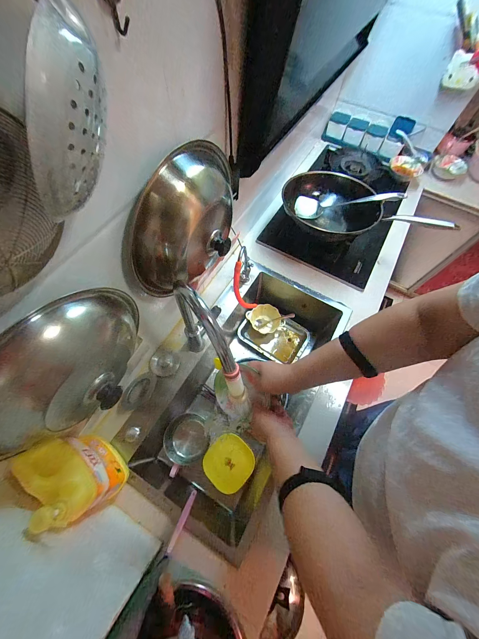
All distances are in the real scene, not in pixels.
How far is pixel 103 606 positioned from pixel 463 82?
1810 mm

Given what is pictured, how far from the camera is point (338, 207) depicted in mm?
861

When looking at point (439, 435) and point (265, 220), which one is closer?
point (439, 435)

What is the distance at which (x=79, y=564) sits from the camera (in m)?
0.349

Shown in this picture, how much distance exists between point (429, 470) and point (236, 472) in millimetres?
615

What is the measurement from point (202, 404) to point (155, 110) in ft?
2.465

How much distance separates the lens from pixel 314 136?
1217mm

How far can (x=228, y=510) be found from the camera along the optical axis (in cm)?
69.1

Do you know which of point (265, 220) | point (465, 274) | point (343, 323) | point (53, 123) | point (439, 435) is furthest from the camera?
point (465, 274)

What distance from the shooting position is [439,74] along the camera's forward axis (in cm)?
106.4

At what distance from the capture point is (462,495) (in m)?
0.221

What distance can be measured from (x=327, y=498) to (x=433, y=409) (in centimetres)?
19.8

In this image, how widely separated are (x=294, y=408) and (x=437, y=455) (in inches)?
16.88

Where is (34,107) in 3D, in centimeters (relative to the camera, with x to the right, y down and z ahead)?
(-12.8, -13.2, 14.9)

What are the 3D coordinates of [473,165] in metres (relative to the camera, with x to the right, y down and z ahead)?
(1.163, -0.765, 1.188)

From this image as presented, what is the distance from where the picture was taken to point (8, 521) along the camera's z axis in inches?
13.54

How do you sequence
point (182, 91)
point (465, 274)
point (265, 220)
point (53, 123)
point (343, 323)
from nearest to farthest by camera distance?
point (53, 123)
point (182, 91)
point (343, 323)
point (265, 220)
point (465, 274)

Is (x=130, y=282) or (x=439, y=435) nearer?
(x=439, y=435)

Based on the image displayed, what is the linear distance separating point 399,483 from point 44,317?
1.698ft

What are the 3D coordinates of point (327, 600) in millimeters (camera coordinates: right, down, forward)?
(94, 302, 257)

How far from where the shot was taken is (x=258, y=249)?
2.982 ft

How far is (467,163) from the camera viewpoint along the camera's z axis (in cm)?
119.2

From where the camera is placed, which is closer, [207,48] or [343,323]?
[207,48]
